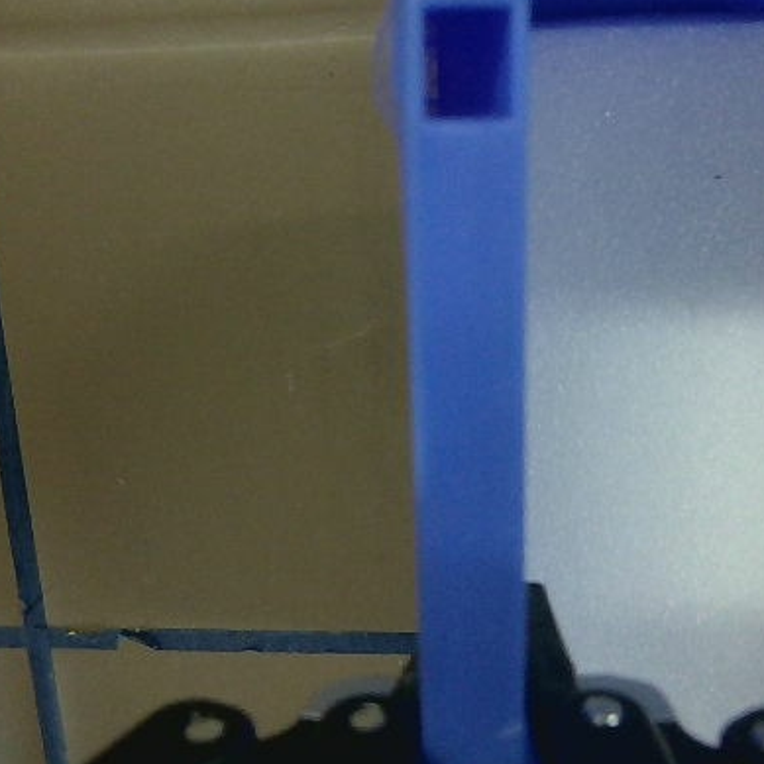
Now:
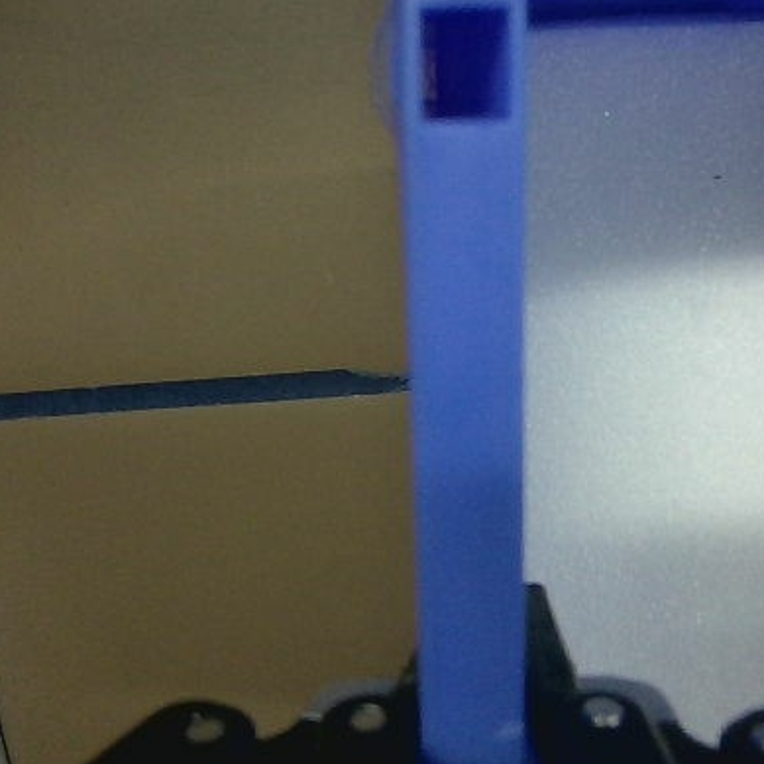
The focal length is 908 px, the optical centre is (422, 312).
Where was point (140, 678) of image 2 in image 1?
out of view
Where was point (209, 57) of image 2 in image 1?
out of view
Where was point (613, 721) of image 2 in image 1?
on the gripper
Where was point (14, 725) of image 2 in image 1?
out of view
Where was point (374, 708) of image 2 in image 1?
on the gripper
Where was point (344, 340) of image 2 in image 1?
out of view
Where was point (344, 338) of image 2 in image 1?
out of view
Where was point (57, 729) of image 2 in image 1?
out of view
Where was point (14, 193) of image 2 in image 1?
out of view
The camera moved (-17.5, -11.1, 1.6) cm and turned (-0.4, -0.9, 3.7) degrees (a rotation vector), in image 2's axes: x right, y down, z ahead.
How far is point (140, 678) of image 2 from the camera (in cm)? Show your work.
In image 1: out of view, so can't triangulate
Depth by eye ≈ 35.1 cm
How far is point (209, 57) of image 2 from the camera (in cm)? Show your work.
In image 1: out of view, so can't triangulate
Depth by eye ≈ 29.4 cm
